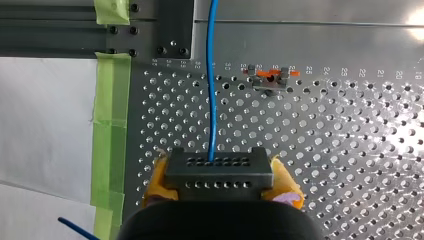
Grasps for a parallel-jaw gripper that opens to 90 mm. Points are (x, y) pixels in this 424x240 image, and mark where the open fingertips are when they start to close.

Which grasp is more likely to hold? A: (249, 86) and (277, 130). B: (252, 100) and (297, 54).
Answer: B

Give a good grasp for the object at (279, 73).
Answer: [[269, 95], [273, 57]]

